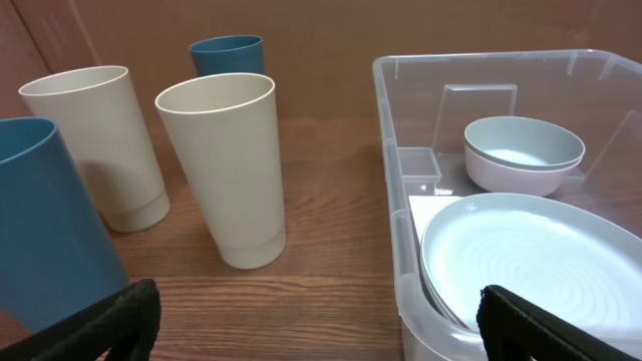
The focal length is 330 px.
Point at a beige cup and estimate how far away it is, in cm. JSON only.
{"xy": [208, 114], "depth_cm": 21.3}
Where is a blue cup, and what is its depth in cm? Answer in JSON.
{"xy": [63, 272], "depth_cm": 22.2}
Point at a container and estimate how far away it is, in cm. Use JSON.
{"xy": [572, 88], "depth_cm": 40.6}
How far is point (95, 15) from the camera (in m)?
0.531
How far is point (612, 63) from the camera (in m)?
0.367
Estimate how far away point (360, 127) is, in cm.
56.2
